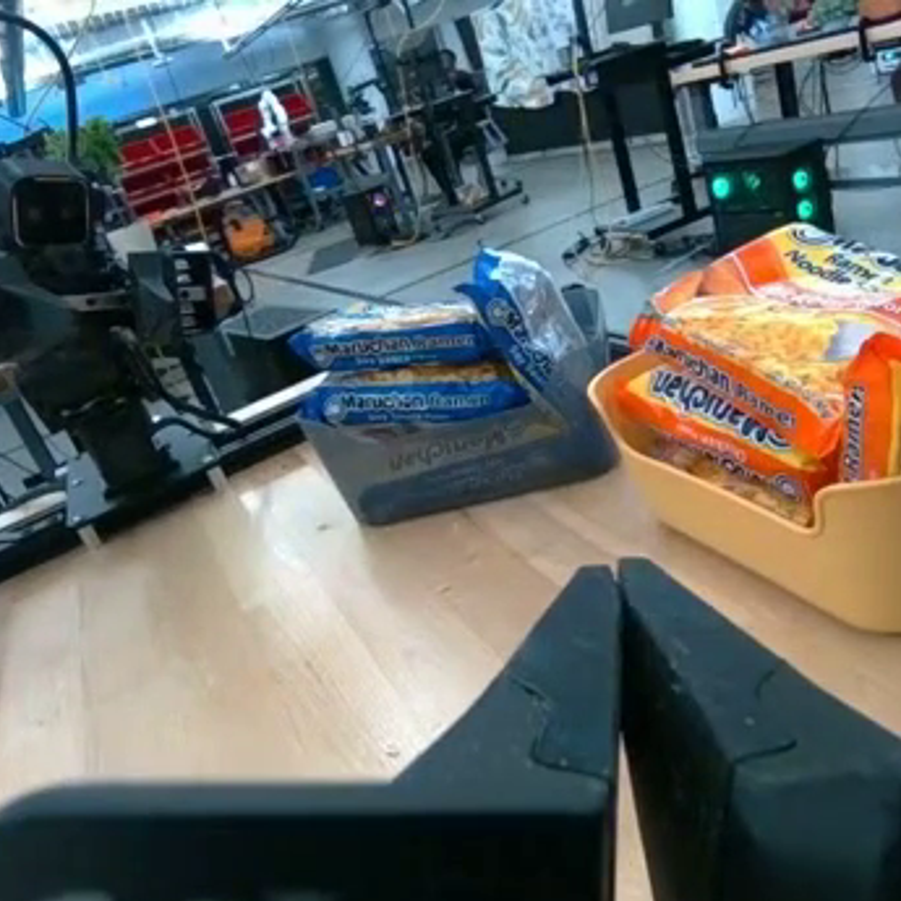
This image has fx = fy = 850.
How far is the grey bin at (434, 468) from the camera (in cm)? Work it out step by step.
True span ~ 17.2 cm
Opposite edges: (345, 498), (591, 377)
Apparent span = sqrt((591 - 345)**2 + (498 - 377)**2) = 274 px
Distance = focal length * true span / apparent span = 850 * 17.2 / 274 = 53.4 cm
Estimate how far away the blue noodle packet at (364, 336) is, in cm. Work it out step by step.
True span ~ 12.3 cm
Opposite edges: (293, 336), (487, 336)
Apparent span = 487 - 293 = 194 px
Distance = focal length * true span / apparent span = 850 * 12.3 / 194 = 53.9 cm
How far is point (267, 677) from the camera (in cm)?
41.3
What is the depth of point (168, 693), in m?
0.424
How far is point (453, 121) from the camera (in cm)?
465.1
